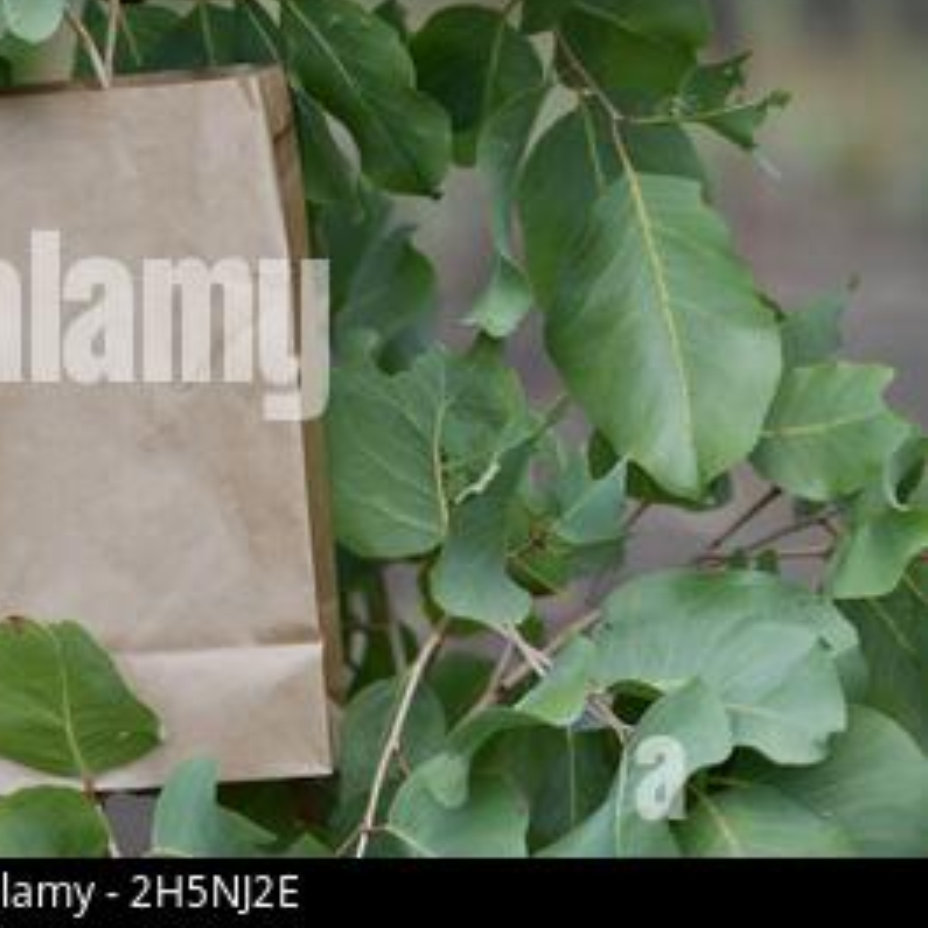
(1) Work out how far the green leaf at <667, 334> is from the camera's viewpoint.
Solution: about 1.65 m
(2) Camera distance of the brown paper bag at <47, 456>?
Solution: about 1.62 m
(3) What distance is there between the green leaf at <667, 334> and the brown paper bag at <47, 456>?
Solution: about 0.24 m
(4) What is the distance between the camera and point <667, 355>?
Solution: about 1.65 m
(5) Point <590, 141> is less than 1.2 m from camera, true? Write 1 for yes and 0 for no.
Solution: 0
